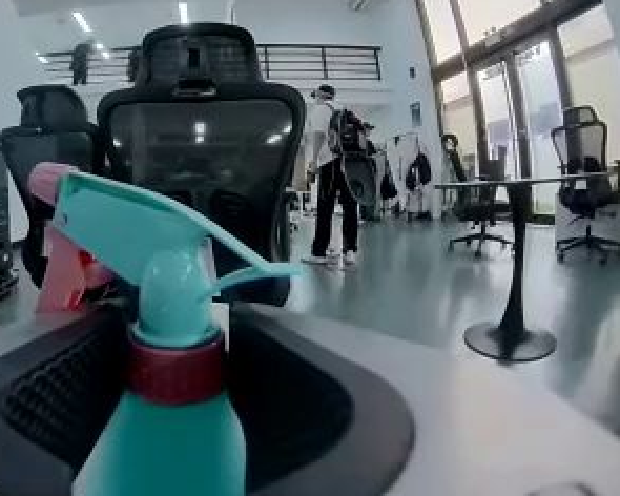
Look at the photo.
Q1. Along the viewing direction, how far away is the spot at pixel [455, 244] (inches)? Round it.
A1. ~142 in

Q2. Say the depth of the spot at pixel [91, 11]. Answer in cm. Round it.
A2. ~377 cm

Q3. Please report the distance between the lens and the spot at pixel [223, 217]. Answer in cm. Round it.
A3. ~83 cm

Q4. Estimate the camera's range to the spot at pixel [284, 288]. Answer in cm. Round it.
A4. ~92 cm

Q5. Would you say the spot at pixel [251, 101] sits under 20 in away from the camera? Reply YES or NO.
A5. NO

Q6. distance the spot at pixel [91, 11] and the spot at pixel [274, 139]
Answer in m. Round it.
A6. ~6.27 m

